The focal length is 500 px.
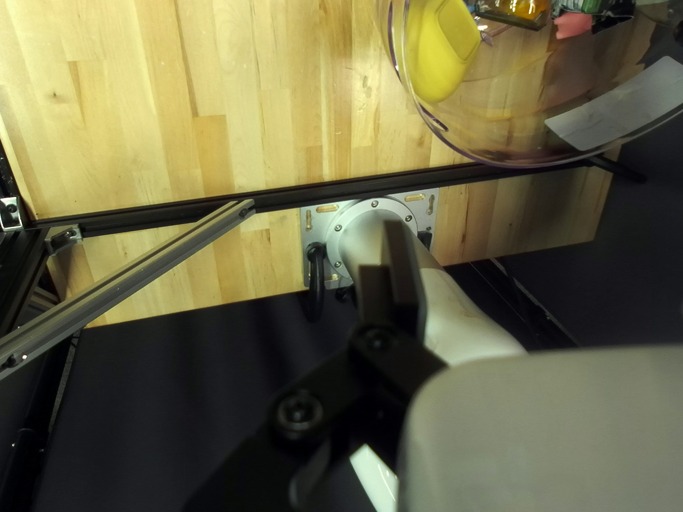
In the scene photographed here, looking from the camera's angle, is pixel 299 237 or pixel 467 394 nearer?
pixel 467 394

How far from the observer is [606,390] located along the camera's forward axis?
0.072 m

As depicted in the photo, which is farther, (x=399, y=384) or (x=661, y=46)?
(x=661, y=46)

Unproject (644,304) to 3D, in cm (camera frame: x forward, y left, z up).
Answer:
(72.1, -43.1, -6.8)

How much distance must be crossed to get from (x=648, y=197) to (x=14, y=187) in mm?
786

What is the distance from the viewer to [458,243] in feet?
2.376

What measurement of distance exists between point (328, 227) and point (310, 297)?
11.0cm

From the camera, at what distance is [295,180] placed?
1.990 feet

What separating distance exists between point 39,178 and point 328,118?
31.5 cm

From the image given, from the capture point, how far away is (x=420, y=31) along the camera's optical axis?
0.408 metres

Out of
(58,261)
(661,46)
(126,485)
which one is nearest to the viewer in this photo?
(661,46)

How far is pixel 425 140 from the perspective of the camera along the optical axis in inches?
24.70

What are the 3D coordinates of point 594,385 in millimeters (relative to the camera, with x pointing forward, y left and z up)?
(73, -37, -19)

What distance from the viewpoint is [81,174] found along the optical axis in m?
0.531

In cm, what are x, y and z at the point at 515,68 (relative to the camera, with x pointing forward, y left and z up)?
(60.1, -20.7, 22.4)

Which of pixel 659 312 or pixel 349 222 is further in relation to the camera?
pixel 659 312

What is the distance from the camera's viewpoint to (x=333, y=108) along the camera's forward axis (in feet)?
1.878

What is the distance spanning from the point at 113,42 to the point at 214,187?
0.178m

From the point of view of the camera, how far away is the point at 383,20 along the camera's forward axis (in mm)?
523

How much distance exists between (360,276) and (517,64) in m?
0.564

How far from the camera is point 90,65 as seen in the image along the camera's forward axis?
0.482m

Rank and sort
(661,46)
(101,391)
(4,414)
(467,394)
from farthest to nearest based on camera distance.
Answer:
(101,391) → (4,414) → (661,46) → (467,394)

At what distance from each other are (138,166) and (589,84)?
1.553 feet
